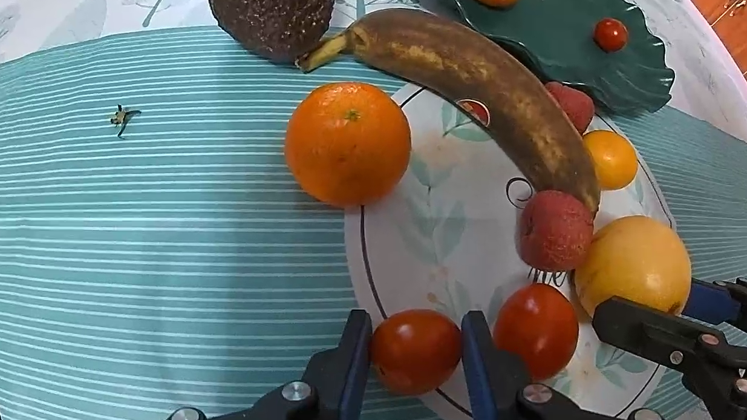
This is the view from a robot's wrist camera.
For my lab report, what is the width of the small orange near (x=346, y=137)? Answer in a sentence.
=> The small orange near (x=346, y=137) measures 0.04 meters across.
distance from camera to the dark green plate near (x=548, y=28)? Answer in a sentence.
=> The dark green plate near (x=548, y=28) is at a depth of 0.23 meters.
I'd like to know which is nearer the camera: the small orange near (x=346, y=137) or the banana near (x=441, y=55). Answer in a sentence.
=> In this photo, of the small orange near (x=346, y=137) and the banana near (x=441, y=55), the one closer to the camera is the small orange.
